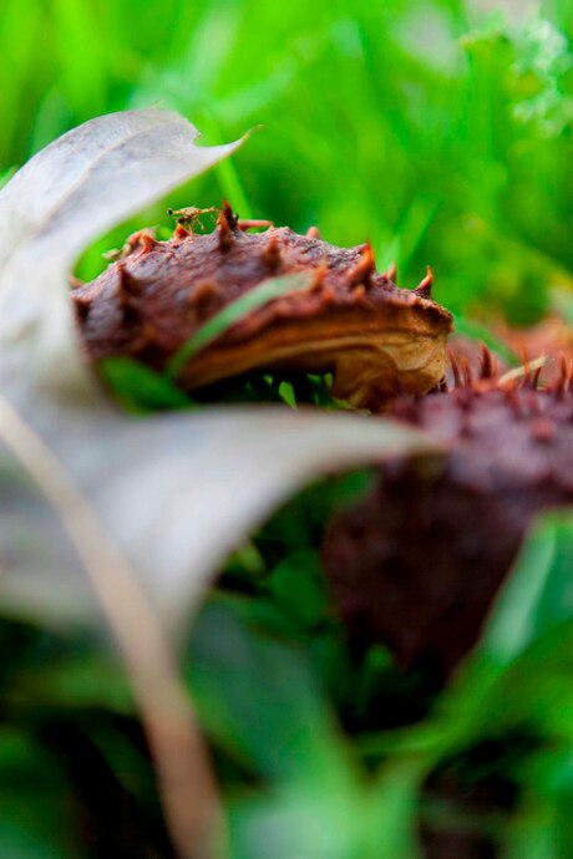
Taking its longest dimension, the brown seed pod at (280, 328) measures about 0.046 metres.
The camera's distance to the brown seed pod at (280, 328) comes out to 0.175 metres.
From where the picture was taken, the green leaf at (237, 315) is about 0.172 metres away.
